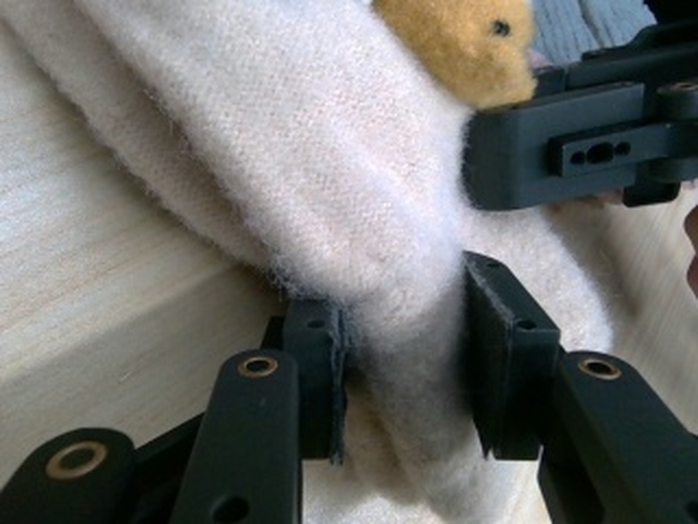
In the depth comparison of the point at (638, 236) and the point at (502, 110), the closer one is the point at (502, 110).
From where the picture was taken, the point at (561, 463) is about 69mm away.
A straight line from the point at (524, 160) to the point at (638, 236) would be 162mm long.
